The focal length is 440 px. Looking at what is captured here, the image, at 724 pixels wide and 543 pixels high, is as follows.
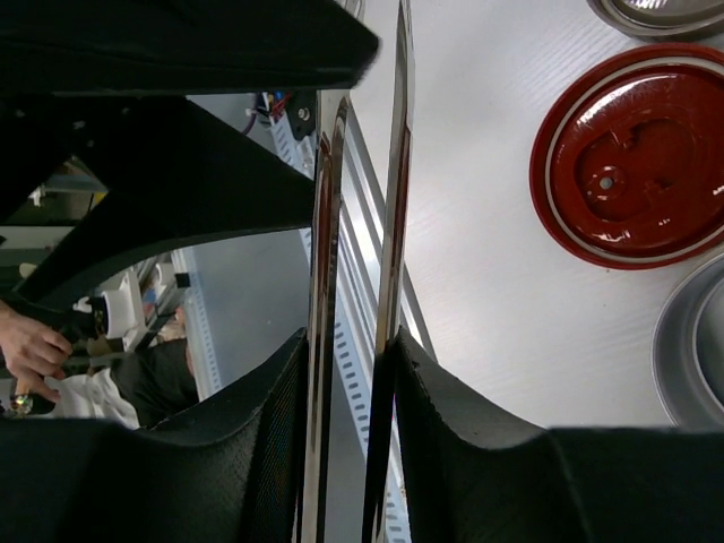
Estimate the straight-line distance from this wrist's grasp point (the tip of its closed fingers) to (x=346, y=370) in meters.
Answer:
0.33

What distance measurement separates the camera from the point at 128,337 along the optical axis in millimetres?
1036

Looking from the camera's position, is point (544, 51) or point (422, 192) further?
point (422, 192)

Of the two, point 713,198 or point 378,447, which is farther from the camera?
point 713,198

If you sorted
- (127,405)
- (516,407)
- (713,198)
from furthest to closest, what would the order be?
(127,405)
(516,407)
(713,198)

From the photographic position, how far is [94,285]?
0.17 meters

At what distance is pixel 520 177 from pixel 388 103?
15.4cm

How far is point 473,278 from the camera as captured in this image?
0.34 m

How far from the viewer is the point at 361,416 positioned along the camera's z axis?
1.493ft

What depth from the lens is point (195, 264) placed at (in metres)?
0.81

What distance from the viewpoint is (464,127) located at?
1.104 feet

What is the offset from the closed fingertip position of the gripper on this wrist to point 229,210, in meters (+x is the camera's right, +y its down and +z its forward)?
(-0.049, -0.046, 0.026)

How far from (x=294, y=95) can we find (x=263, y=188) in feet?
1.18

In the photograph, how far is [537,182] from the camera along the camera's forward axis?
0.28 metres

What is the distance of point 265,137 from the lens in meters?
0.57

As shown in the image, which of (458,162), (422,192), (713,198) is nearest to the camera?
(713,198)

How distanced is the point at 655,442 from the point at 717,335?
236mm

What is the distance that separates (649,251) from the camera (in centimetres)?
23.8

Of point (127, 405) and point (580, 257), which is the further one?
point (127, 405)

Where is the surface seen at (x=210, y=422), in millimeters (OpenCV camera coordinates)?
(-25, 24, 73)

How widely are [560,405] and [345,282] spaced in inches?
9.45

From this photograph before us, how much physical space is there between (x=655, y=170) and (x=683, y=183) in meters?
0.02

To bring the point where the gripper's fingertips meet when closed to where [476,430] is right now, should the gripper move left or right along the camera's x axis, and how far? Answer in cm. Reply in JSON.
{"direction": "right", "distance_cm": 2.2}

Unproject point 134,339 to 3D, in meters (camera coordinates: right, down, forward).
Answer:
(-0.519, 0.147, 1.004)

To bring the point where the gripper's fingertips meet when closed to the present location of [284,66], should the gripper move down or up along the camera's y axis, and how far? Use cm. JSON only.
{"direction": "up", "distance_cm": 6.2}

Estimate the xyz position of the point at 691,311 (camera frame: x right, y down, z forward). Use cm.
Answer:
(15.6, 1.7, 20.7)

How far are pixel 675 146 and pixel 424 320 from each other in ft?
0.71
